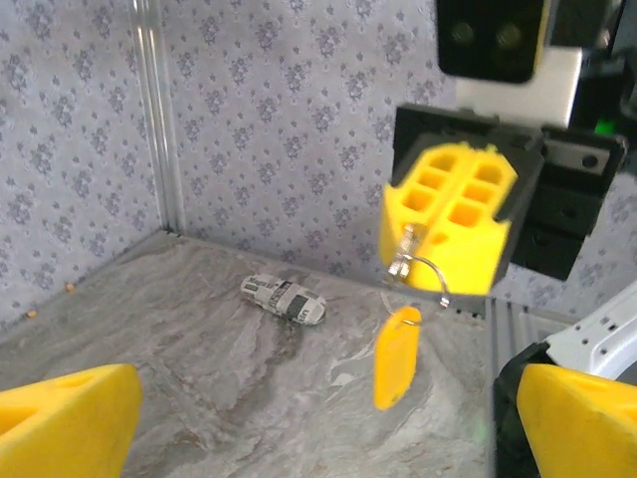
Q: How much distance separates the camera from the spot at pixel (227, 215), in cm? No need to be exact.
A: The camera sees the spot at pixel (227, 215) at a depth of 91 centimetres.
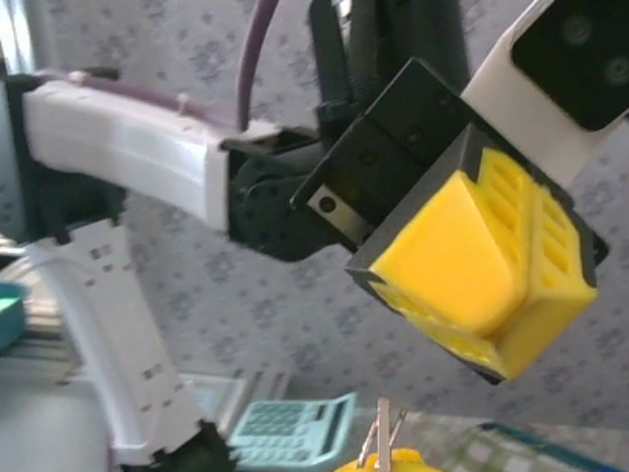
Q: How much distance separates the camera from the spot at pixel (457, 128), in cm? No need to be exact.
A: The camera sees the spot at pixel (457, 128) at a depth of 19 centimetres.
